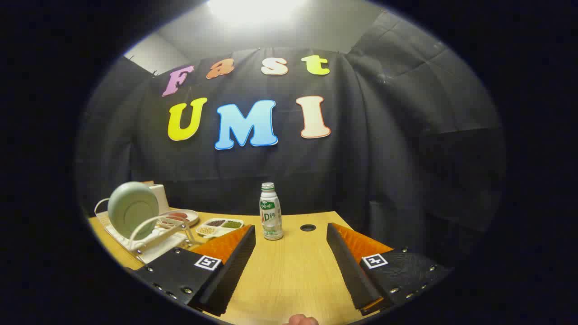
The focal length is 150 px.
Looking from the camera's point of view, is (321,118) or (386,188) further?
(321,118)

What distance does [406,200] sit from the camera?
50.3 centimetres

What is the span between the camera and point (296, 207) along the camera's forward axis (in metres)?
0.73

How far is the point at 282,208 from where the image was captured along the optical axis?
729 millimetres

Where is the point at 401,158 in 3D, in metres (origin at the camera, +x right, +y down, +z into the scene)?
(0.496, -0.054, 0.545)

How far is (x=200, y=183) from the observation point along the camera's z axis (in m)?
0.69

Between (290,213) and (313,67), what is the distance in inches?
42.01

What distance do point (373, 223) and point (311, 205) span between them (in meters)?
0.35

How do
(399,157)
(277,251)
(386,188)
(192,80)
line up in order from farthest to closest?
(192,80)
(386,188)
(399,157)
(277,251)

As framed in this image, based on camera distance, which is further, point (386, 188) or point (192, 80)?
point (192, 80)

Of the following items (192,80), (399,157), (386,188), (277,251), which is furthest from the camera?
(192,80)

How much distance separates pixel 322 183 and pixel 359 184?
0.674 feet

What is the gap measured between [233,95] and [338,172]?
77.6 cm

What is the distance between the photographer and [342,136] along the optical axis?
2.468 feet

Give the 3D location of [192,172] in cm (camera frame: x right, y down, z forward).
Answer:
(-55.8, 2.4, 67.9)

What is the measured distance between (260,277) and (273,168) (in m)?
0.58

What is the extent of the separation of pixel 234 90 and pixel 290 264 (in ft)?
3.13

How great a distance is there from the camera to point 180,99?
2.159ft

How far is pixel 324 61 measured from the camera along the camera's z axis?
78.1cm

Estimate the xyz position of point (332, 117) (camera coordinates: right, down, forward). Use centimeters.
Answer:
(21.5, -32.3, 75.7)

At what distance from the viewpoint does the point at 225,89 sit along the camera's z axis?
70.2cm

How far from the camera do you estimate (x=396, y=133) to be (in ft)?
1.86
